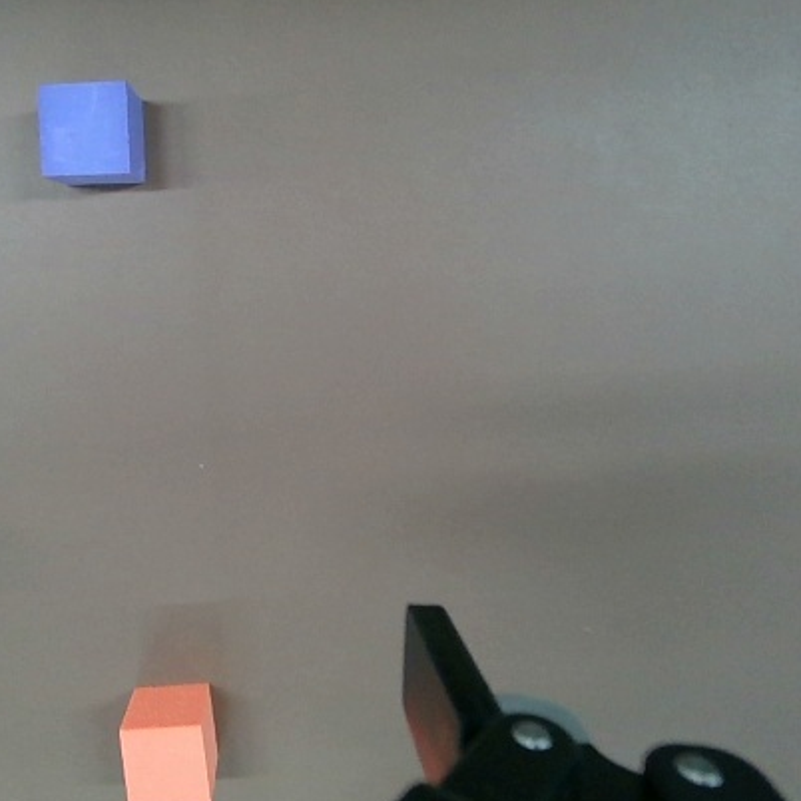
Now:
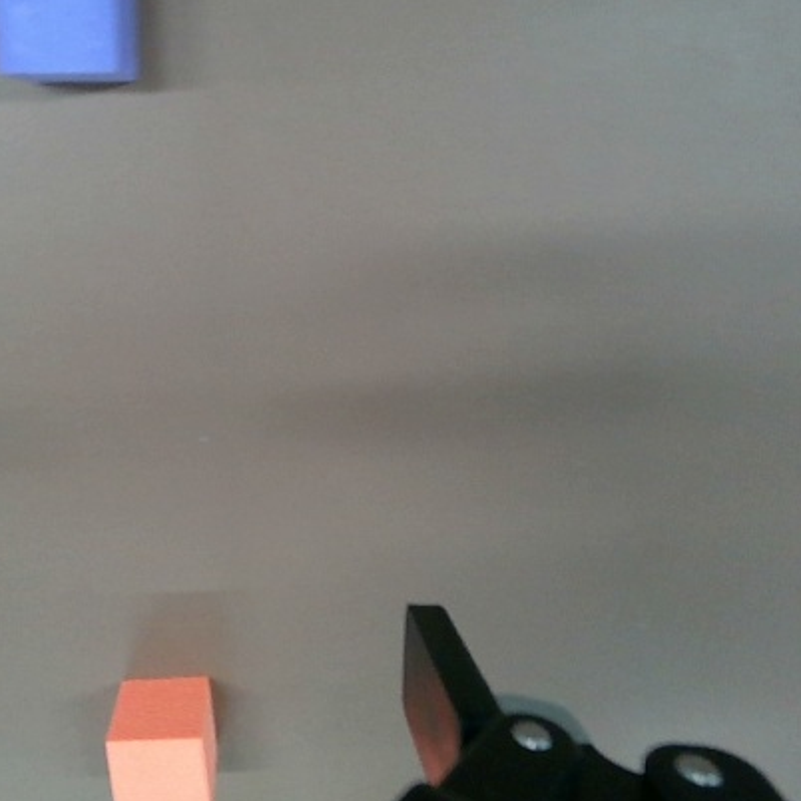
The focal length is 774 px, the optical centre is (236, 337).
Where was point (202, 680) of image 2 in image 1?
[203, 686]
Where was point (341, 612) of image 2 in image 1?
[322, 620]
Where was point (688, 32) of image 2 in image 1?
[564, 136]
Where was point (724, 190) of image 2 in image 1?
[607, 253]
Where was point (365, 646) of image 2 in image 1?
[344, 652]
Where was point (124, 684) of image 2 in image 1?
[131, 690]
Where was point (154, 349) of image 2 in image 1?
[160, 391]
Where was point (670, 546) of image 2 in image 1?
[600, 555]
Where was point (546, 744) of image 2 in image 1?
on the gripper
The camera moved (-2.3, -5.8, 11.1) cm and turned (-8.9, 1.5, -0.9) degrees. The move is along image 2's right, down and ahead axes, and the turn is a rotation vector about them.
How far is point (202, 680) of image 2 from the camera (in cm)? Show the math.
Same point in image 1: (203, 686)
Lens distortion: small
Corrected for the turn = (203, 686) rotated by (8.9, -1.5, 0.9) degrees = (181, 549)
Shift in y = 549 - 680 = -131 px
Pixels from centre = 549 - 337 = 212 px
Depth = (focal length × move down - pixels from centre × move ahead) / shift = (774 × (-5.8) - 212 × 11.1) / (-131) = (-4489.2 - 2353.2) / (-131) = -6842.4 / (-131) = 52.2 cm
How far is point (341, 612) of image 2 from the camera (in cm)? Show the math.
Same point in image 1: (322, 620)
Lens distortion: small
Corrected for the turn = (322, 620) rotated by (8.9, -1.5, 0.9) degrees = (295, 491)
Shift in y = 491 - 612 = -121 px
Pixels from centre = 491 - 337 = 154 px
Depth = (focal length × move down - pixels from centre × move ahead) / shift = (774 × (-5.8) - 154 × 11.1) / (-121) = (-4489.2 - 1709.4) / (-121) = -6198.6 / (-121) = 51.2 cm
